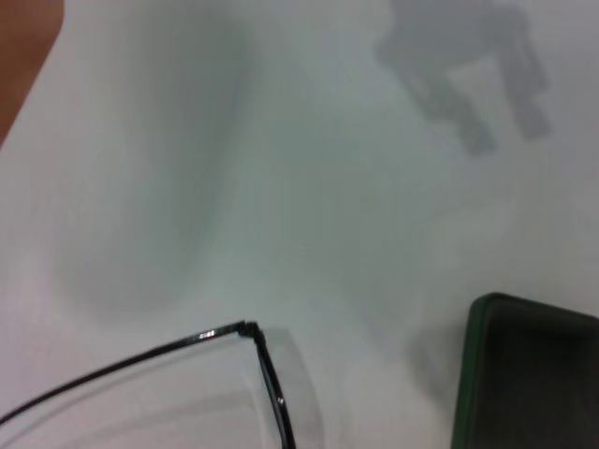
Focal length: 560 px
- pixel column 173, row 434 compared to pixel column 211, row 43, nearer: Pixel column 173, row 434.
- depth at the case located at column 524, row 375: 11.3 in.
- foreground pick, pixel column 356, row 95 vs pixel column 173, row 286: Pixel column 173, row 286.
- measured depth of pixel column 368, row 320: 11.3 in.
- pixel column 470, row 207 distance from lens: 12.2 in.
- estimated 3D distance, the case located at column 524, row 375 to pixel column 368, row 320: 3.2 in.
